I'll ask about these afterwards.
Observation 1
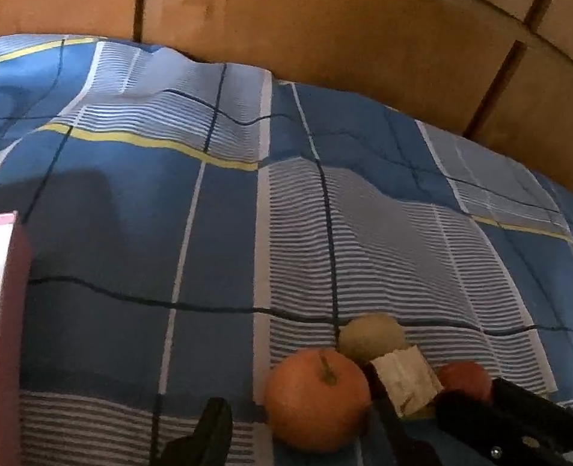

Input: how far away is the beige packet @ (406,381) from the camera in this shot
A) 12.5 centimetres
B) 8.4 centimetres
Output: A)
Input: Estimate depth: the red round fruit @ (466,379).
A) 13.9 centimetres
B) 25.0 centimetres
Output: A)
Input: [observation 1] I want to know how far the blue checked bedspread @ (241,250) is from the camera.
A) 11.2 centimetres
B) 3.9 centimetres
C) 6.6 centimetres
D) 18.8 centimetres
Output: D)
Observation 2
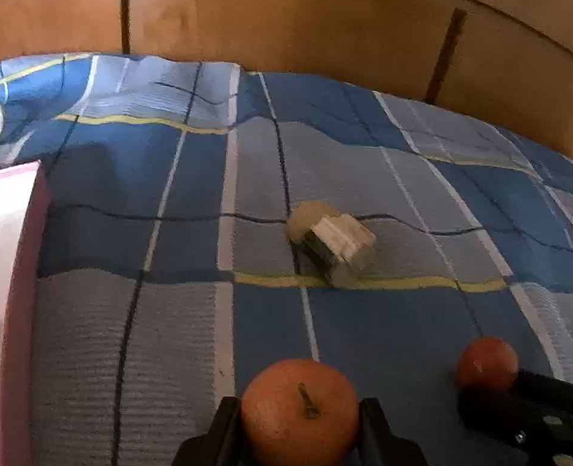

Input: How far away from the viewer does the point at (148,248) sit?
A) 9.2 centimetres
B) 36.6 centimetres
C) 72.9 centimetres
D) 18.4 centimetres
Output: D)
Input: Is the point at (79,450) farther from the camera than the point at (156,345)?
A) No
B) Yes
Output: A)
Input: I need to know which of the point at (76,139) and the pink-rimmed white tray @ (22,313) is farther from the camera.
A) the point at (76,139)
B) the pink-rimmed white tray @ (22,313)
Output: A)
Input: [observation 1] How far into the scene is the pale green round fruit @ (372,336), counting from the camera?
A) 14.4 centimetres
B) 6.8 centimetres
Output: A)
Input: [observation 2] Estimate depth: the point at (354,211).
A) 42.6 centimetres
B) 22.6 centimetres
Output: B)
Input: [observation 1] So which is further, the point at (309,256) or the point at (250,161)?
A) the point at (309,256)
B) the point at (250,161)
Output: B)
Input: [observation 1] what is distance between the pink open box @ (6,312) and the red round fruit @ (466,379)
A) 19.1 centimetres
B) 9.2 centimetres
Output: A)
